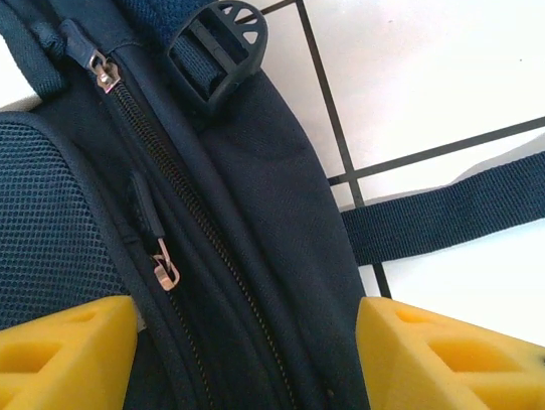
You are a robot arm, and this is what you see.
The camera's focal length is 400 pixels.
With y growing downward, would a filter keeping objects whose y is greater than the y of the black buckle near (219, 41) keep the dark strap near (453, 214)?

yes

Suppose someone rolled the black buckle near (219, 41) directly at the dark strap near (453, 214). Would it head toward the right or left of the photo?

right

For someone facing the lens head-on, which arm, left or right, could reach the dark strap near (453, 214) without crossing their body?

left

